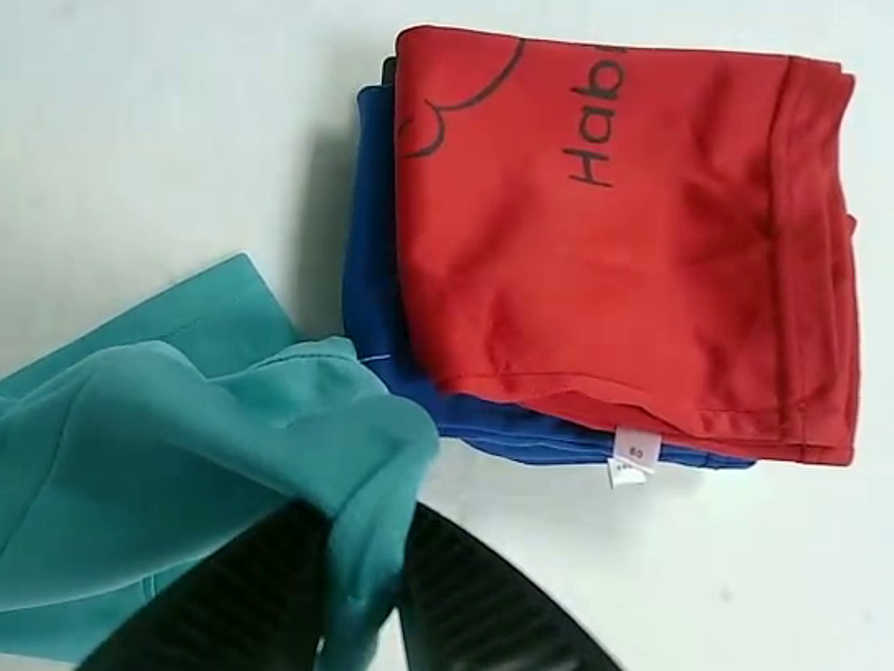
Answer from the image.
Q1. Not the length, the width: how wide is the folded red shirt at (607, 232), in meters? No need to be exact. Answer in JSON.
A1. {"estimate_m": 0.15}

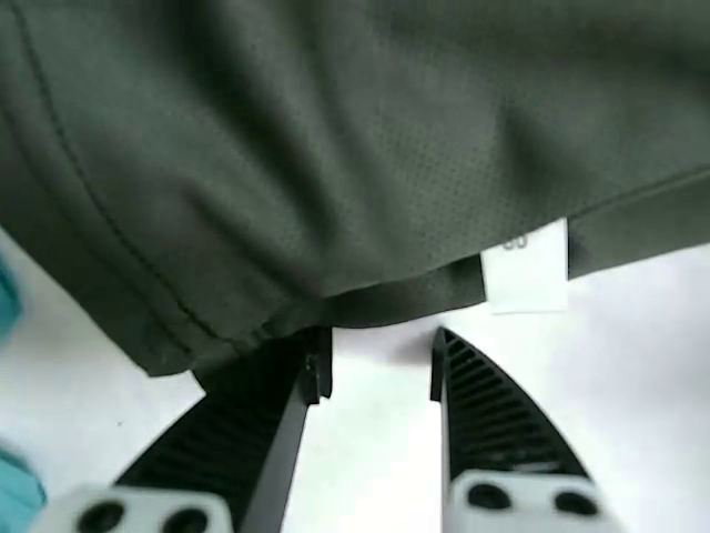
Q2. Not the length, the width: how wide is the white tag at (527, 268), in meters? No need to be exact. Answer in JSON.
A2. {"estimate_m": 0.02}

